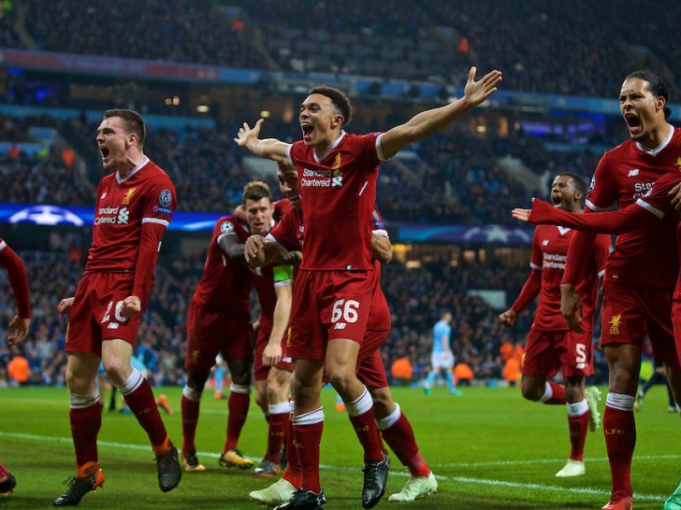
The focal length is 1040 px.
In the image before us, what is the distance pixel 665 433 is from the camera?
557 inches

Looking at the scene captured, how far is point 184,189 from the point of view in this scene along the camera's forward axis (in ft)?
131

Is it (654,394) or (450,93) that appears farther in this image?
(450,93)

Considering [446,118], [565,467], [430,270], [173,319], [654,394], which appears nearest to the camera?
[446,118]

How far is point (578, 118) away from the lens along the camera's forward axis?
52920 mm

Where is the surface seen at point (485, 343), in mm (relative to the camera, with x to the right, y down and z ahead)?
(5475, 3326, 39250)

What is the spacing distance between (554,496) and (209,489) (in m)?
2.68

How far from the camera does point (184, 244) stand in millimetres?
41628

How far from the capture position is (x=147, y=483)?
875 cm

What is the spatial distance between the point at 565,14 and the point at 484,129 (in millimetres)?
7907

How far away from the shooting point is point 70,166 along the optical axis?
131 ft

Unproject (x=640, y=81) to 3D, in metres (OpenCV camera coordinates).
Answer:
(2.00, -1.16, 6.94)

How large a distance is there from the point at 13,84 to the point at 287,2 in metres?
14.3

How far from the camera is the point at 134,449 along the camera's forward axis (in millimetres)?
12253

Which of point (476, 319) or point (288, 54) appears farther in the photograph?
point (288, 54)

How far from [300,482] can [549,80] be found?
46647 millimetres

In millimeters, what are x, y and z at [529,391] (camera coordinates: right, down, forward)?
(1887, 1365, 10396)

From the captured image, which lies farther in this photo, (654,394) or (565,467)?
(654,394)

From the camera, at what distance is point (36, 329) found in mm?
34943

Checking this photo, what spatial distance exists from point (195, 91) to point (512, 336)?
1868 cm

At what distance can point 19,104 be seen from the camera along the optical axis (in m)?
43.7

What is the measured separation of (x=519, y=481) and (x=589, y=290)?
203 cm

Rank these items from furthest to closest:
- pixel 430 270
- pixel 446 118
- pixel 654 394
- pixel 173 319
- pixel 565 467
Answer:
pixel 430 270 → pixel 173 319 → pixel 654 394 → pixel 565 467 → pixel 446 118
